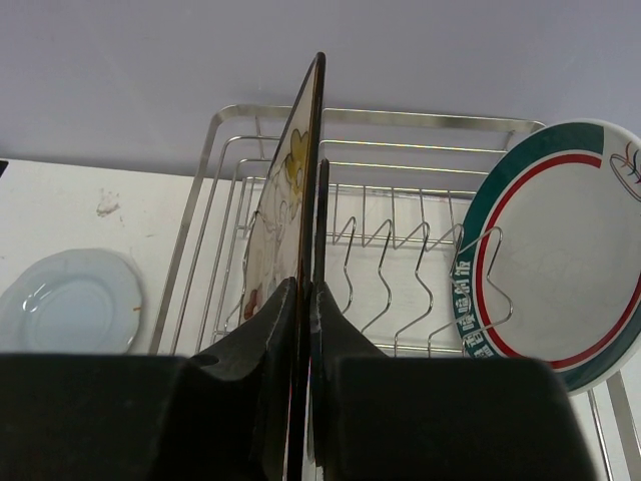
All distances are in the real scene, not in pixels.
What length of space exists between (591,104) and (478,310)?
0.628ft

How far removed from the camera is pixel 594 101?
0.310m

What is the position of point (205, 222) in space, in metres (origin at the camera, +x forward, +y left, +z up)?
(0.419, 0.123, 0.025)

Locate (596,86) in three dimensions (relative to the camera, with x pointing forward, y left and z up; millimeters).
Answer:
(298, -212, 123)

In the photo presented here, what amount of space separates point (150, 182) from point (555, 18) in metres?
0.420

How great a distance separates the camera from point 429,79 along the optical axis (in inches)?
12.46

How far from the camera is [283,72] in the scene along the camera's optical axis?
13.03 inches

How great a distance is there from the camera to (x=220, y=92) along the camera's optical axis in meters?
0.359

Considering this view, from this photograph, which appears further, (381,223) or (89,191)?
(89,191)

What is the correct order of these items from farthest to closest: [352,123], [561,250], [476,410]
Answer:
1. [352,123]
2. [561,250]
3. [476,410]

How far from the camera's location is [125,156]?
0.466 meters

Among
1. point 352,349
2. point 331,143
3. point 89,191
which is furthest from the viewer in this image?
point 89,191

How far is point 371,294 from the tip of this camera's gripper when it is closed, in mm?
252

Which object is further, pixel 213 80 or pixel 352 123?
pixel 352 123

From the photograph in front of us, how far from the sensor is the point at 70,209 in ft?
1.483

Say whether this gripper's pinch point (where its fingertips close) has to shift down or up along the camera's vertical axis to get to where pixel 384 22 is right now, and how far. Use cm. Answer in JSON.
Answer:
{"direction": "up", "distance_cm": 17.5}

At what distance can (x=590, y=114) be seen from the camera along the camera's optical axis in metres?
0.322

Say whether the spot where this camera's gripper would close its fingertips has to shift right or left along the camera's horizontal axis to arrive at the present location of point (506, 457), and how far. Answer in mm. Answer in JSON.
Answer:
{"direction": "right", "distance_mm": 20}

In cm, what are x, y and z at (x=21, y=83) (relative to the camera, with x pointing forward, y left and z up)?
(37.4, 28.9, 15.7)

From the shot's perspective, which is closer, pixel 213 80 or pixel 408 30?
pixel 408 30

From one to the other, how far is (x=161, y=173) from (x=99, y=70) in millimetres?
139

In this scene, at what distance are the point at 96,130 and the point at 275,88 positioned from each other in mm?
223

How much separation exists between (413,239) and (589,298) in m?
0.193

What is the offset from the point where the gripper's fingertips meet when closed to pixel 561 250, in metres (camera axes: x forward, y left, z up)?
(0.123, -0.175, 0.014)

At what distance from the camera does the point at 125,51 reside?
328mm

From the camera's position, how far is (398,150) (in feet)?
1.304

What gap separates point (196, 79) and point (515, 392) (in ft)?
1.236
